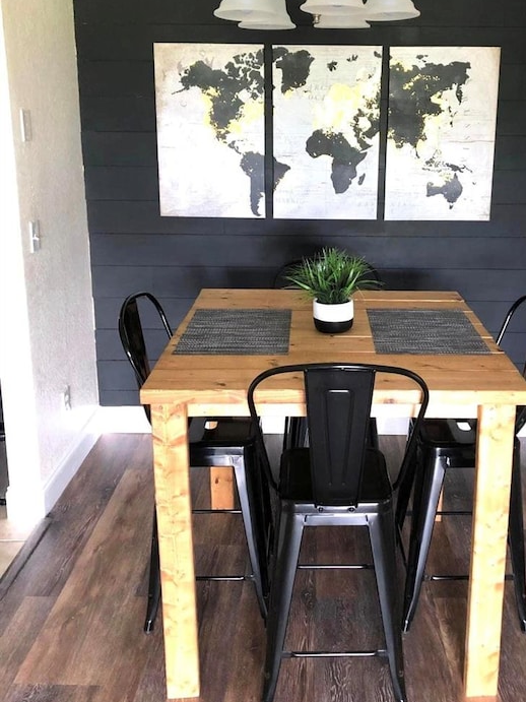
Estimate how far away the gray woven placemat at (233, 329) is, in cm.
200.8
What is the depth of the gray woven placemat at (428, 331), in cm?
202.1
